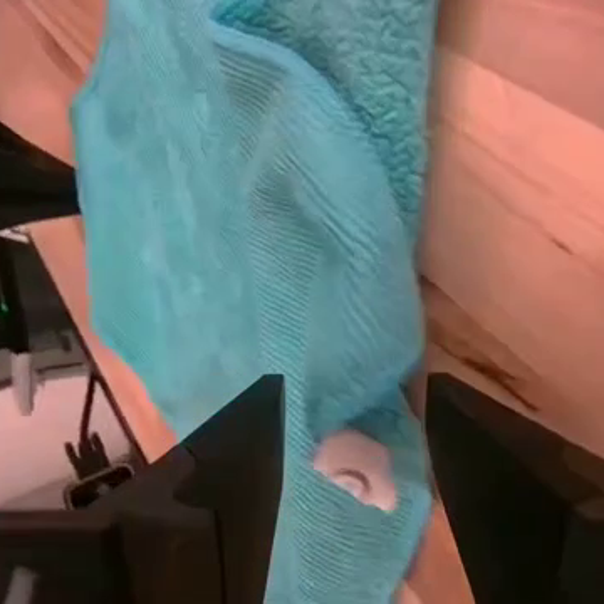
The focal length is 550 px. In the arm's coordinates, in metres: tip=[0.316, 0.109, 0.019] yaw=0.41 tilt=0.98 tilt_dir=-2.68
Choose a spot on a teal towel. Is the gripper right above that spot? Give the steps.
Teal towel: at (250, 101)
Where the gripper would land: (450, 362)
Gap right in the picture ~ -0.066 m
Gap up in the picture ~ 0.053 m
Picture right, in the arm's axes = (cos(yaw), sin(yaw)) = (cos(0.41), sin(0.41)) = (0.917, 0.399)
Picture up, in the arm's axes = (-sin(yaw), cos(yaw)) = (-0.399, 0.917)
Move = gap right * picture right + gap up * picture up = -0.066 * (0.917, 0.399) + 0.053 * (-0.399, 0.917) = (-0.082, 0.022) m
New position = tip + move = (0.316, 0.109) + (-0.082, 0.022) = (0.234, 0.131) m
Distance to move = sqrt((-0.082)**2 + 0.022**2) = 0.085 m
Lined up (within 0.02 m)? 0.085 >= 0.02, so no
